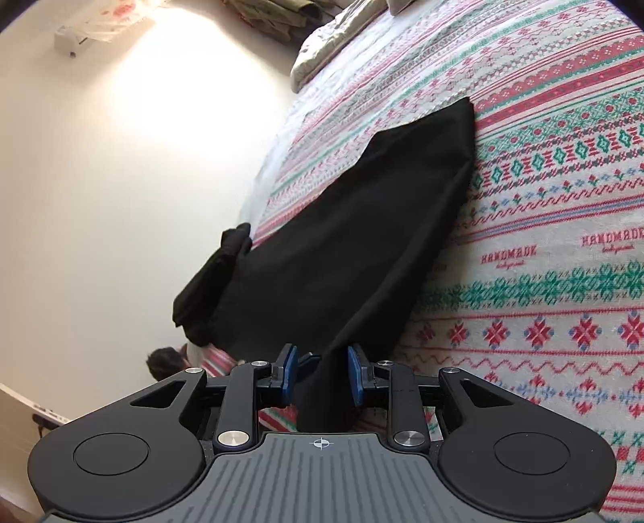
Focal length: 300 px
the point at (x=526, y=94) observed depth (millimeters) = 172
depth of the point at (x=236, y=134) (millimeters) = 1508
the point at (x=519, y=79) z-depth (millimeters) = 182
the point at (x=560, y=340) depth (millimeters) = 115
